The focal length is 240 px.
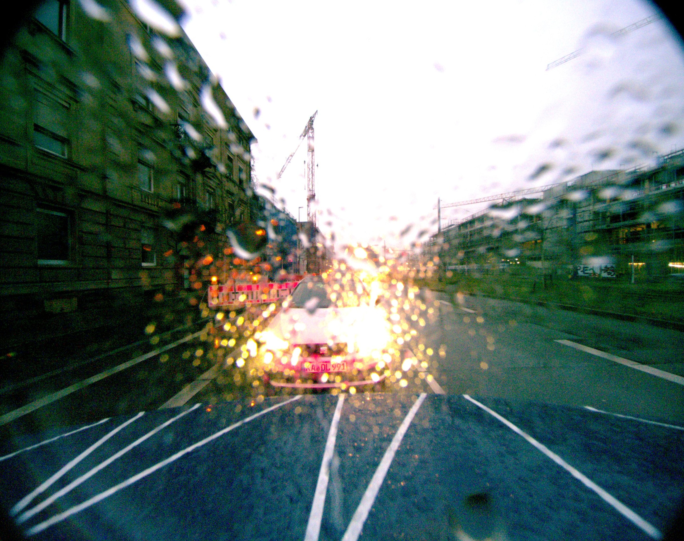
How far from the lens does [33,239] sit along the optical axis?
7338 millimetres

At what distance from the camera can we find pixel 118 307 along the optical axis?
384 inches

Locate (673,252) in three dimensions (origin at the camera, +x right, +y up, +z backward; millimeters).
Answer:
(51544, 3299, -37564)

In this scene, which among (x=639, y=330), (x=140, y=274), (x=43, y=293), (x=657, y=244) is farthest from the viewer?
(x=657, y=244)

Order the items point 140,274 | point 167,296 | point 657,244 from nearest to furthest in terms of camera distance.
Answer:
1. point 140,274
2. point 167,296
3. point 657,244

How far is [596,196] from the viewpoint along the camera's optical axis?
147 ft

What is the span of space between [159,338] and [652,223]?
63022 mm

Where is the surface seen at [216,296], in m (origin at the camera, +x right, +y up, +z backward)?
(-5.41, -0.99, -10.28)

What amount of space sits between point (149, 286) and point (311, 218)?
2882 centimetres

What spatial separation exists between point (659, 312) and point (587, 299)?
2696mm

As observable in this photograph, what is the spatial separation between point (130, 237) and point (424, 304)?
1312cm

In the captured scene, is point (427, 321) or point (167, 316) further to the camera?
point (167, 316)

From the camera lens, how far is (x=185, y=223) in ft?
42.2

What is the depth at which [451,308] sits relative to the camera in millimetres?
9375

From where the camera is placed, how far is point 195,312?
980cm

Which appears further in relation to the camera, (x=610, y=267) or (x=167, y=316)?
(x=610, y=267)

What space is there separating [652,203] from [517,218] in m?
34.3

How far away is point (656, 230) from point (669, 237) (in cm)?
714

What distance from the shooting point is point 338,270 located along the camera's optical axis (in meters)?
19.3

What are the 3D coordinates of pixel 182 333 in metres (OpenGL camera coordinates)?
(-4.69, -1.76, -7.02)

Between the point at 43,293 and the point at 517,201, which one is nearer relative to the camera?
the point at 43,293

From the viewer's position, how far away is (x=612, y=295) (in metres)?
13.4

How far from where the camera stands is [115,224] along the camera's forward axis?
9.79 meters
